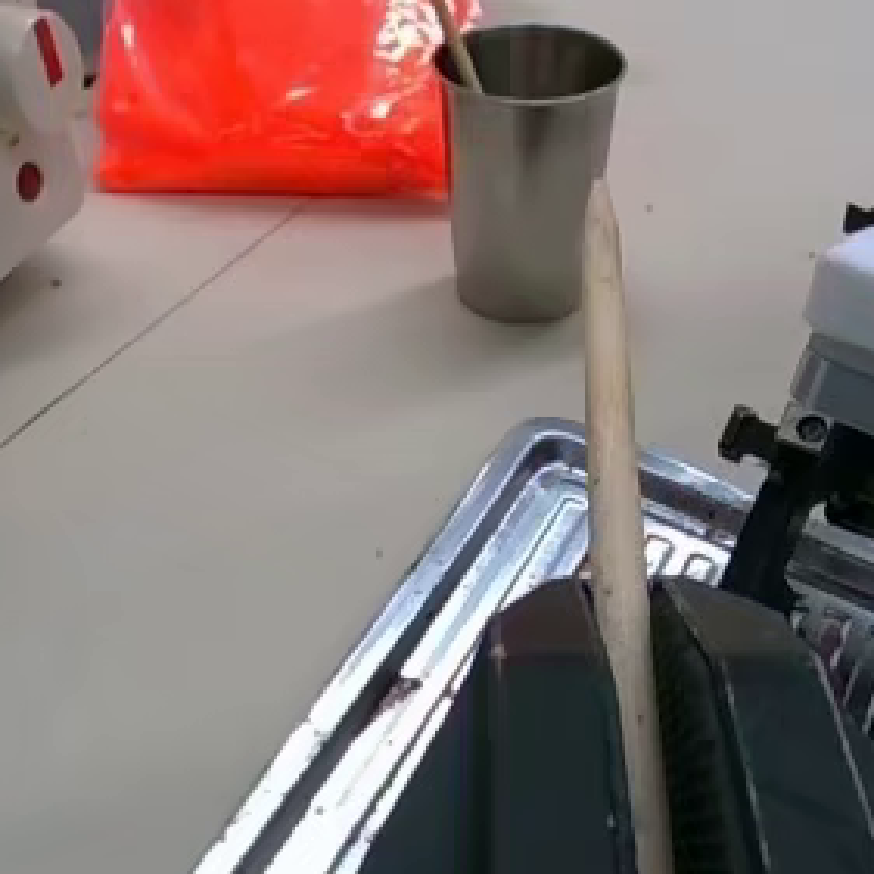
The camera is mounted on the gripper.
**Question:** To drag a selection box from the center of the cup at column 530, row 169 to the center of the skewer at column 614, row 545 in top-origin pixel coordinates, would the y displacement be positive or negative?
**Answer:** Positive.

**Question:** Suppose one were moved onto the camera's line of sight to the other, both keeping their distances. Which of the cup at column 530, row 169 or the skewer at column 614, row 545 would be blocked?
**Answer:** The cup.

